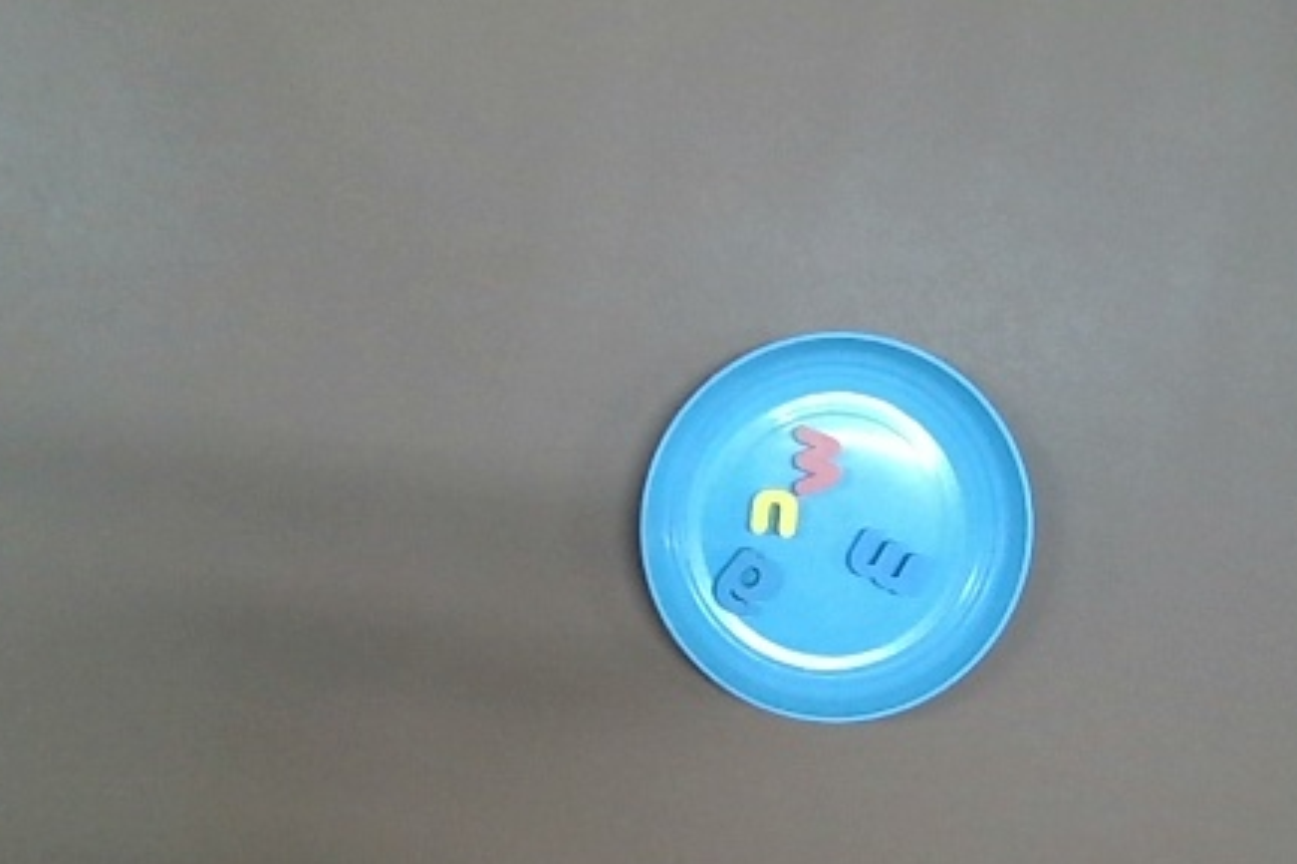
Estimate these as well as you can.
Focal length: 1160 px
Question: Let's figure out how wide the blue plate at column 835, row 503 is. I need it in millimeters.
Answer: 198 millimeters

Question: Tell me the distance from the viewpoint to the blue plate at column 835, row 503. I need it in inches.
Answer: 23.6 inches

